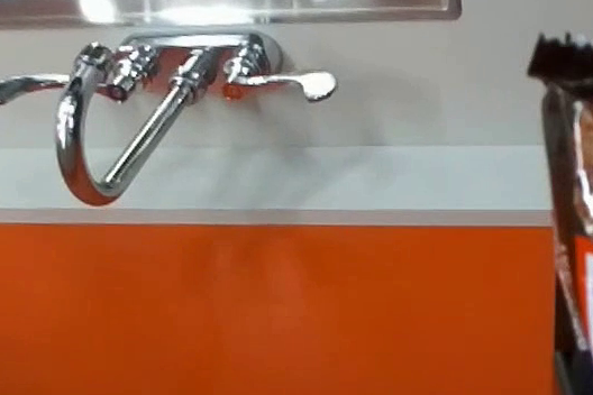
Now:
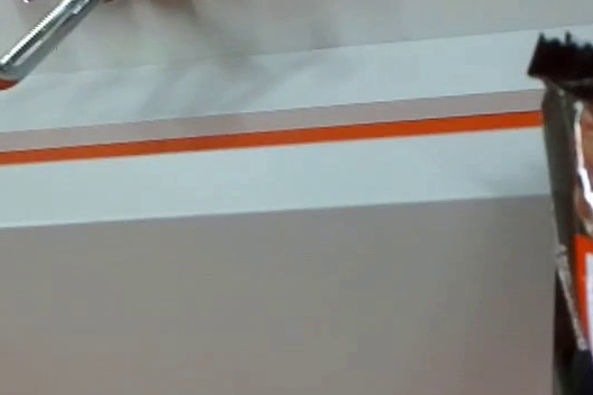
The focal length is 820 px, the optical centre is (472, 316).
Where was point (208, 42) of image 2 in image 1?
[269, 133]
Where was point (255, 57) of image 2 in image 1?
[310, 150]
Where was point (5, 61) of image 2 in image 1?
[109, 178]
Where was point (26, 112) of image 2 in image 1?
hidden
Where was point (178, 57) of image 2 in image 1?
[241, 144]
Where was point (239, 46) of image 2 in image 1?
[297, 139]
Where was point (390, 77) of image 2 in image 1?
[428, 183]
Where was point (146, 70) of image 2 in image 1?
[212, 153]
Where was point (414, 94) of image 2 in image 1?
[449, 203]
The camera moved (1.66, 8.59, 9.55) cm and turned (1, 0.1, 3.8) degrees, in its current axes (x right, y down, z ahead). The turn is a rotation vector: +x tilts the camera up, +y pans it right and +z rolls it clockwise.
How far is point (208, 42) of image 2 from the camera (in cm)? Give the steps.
Same point in image 1: (269, 133)
Lens distortion: small
Without the rotation = (269, 133) rotated by (-1, -0.1, -3.8) degrees = (257, 162)
Parallax in y = 162 - 42 = 120 px
Pixels from centre = 162 - 316 = -154 px
Depth = (focal length · move down - pixels from centre · move ahead) / parallax = (820 · 8.59 - (-154) · 9.55) / 120 = (7043.8 - (-1470.7)) / 120 = 8514.5 / 120 = 71.0 cm
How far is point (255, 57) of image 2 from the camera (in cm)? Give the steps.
Same point in image 1: (310, 150)
Lens distortion: small
Without the rotation = (310, 150) rotated by (-1, -0.1, -3.8) degrees = (299, 176)
Parallax in y = 176 - 57 = 119 px
Pixels from centre = 176 - 316 = -140 px
Depth = (focal length · move down - pixels from centre · move ahead) / parallax = (820 · 8.59 - (-140) · 9.55) / 119 = (7043.8 - (-1337)) / 119 = 8380.8 / 119 = 70.4 cm
